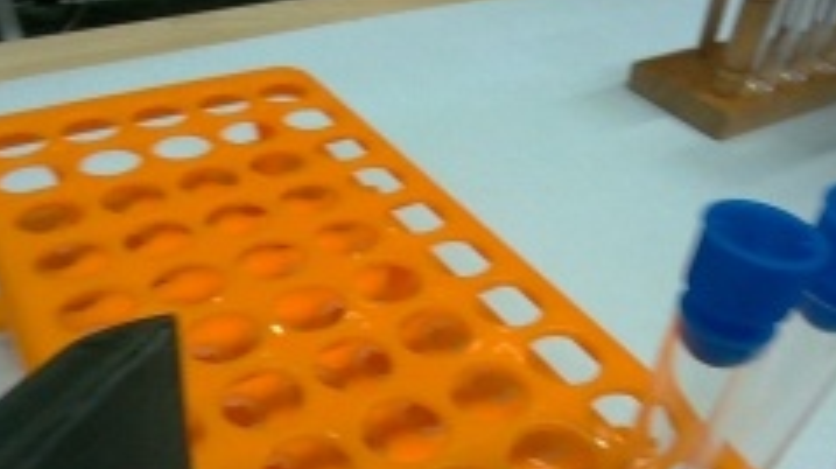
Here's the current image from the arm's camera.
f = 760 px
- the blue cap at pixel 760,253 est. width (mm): 13
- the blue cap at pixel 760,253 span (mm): 23
